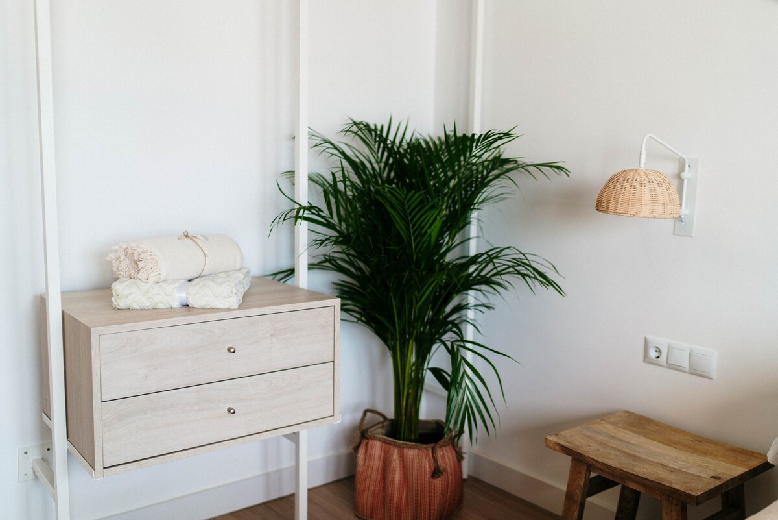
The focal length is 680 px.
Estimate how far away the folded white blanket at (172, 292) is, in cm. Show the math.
Opposite edges: (110, 298), (249, 287)
Physical size ≈ 36.5 cm
Apparent size = √((249 - 110)² + (298 - 287)²) = 139 px
Depth = focal length × physical size / apparent size = 680 × 36.5 / 139 = 178.6 cm
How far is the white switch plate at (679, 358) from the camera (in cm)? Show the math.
Opposite edges: (678, 343), (678, 370)
Physical size ≈ 8.1 cm
Apparent size = 370 - 343 = 27 px
Depth = focal length × physical size / apparent size = 680 × 8.1 / 27 = 204.0 cm
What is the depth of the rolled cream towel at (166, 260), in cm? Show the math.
Opposite edges: (111, 268), (238, 246)
Physical size ≈ 35.5 cm
Apparent size = √((238 - 111)² + (268 - 246)²) = 129 px
Depth = focal length × physical size / apparent size = 680 × 35.5 / 129 = 187.1 cm
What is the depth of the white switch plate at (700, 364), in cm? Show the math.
Opposite edges: (702, 348), (702, 376)
Physical size ≈ 8.3 cm
Apparent size = 376 - 348 = 28 px
Depth = focal length × physical size / apparent size = 680 × 8.3 / 28 = 201.6 cm
